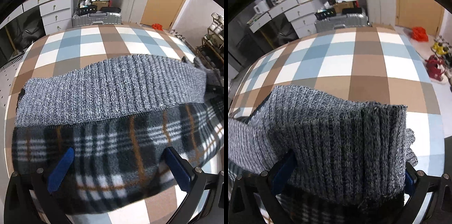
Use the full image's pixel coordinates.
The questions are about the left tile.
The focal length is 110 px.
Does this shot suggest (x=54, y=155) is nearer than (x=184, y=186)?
No

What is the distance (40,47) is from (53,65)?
0.130m

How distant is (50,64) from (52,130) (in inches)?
6.65

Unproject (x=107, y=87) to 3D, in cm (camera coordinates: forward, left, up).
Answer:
(11.1, 0.4, 2.6)

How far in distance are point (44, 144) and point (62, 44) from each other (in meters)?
0.260

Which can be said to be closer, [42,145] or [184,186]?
[184,186]

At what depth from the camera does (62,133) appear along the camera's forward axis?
0.102m

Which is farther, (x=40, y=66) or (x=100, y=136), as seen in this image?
(x=40, y=66)

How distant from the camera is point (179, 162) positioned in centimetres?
6.8

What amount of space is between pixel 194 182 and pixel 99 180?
8.3cm

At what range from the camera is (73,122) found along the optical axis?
0.102m

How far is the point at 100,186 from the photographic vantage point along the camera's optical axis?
0.085m

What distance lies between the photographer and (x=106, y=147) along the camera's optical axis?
0.097 metres

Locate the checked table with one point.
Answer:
[102, 41]

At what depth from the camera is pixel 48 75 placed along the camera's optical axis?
0.177 metres

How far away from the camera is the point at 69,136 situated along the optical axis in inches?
3.99

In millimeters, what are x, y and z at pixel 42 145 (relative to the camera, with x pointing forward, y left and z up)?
(97, 79, -36)

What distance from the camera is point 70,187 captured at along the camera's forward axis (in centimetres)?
8.7
